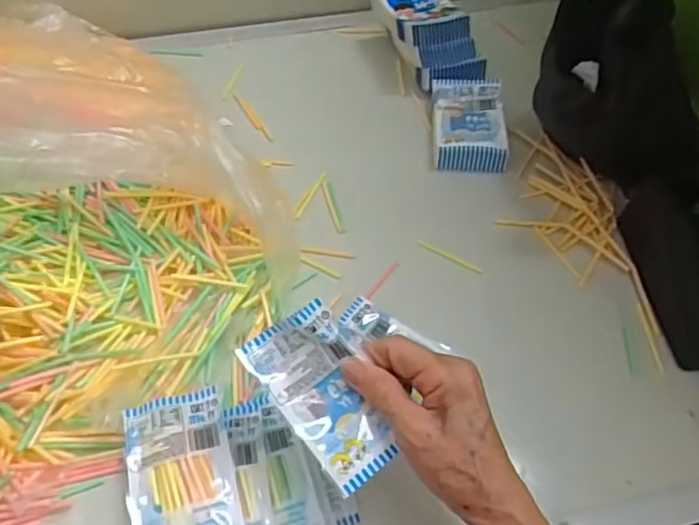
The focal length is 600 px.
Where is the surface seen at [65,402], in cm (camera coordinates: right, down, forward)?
(-19.8, 9.7, 41.5)

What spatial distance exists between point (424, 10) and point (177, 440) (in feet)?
1.622

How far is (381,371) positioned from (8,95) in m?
0.349

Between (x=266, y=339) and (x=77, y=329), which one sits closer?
(x=266, y=339)

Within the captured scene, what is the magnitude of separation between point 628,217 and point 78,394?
46.3cm

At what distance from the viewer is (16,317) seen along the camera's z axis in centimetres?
44.6

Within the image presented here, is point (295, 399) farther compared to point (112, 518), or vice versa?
point (112, 518)

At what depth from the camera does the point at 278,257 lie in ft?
1.571

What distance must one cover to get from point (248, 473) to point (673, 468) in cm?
30.7

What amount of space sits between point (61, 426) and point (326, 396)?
19.5 centimetres

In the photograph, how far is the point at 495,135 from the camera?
57.6 cm

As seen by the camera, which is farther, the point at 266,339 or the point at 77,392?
the point at 77,392

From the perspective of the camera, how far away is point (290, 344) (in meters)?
0.354

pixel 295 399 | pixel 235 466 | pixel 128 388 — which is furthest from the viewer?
pixel 128 388

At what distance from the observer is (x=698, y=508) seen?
41.8 cm

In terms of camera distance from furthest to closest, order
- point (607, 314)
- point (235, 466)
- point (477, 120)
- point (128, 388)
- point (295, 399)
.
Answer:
point (477, 120) > point (607, 314) > point (128, 388) > point (235, 466) > point (295, 399)

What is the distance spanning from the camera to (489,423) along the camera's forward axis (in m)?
0.321

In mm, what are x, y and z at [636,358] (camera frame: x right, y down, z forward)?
(226, 75, 469)

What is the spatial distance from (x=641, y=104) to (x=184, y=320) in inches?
15.98

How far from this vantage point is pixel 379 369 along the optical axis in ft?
1.122

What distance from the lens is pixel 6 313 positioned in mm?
443

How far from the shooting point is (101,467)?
0.405 meters

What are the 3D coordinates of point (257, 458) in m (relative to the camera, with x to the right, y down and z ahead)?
(-0.061, 0.130, 0.396)
